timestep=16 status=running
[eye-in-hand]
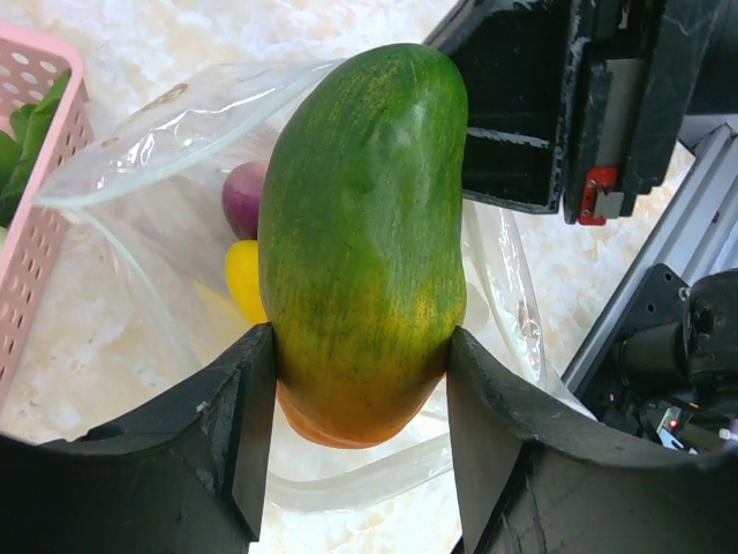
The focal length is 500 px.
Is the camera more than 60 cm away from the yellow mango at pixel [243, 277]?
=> nope
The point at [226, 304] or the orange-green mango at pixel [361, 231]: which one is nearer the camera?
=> the orange-green mango at pixel [361, 231]
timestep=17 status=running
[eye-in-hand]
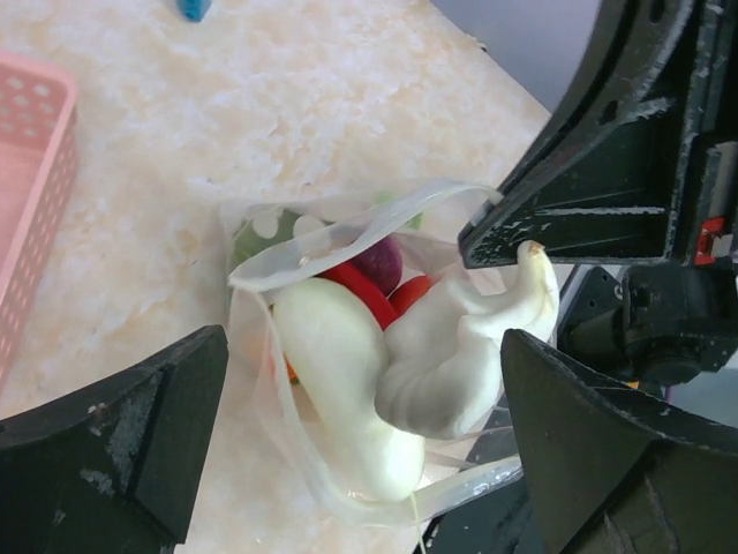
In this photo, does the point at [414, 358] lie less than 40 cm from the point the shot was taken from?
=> yep
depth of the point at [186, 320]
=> 35.7 cm
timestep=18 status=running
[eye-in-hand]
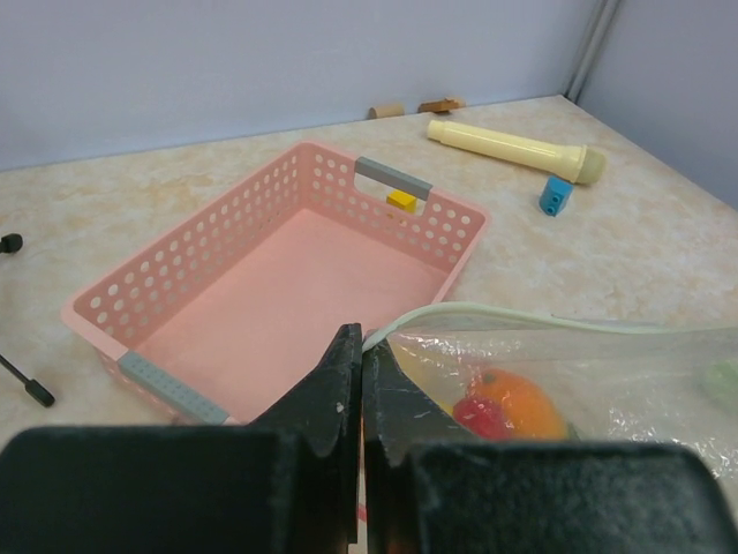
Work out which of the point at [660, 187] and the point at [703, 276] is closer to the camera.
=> the point at [703, 276]
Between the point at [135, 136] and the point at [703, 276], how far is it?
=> 69.4 cm
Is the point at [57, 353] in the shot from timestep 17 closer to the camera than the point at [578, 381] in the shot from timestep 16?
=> yep
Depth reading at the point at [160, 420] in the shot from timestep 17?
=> 10.1 cm
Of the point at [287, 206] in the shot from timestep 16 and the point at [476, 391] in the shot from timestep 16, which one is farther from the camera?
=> the point at [287, 206] in the shot from timestep 16
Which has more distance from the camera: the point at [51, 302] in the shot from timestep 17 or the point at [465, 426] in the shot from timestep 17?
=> the point at [51, 302] in the shot from timestep 17
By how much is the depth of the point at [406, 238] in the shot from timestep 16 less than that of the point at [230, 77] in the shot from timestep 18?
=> 50.2 cm
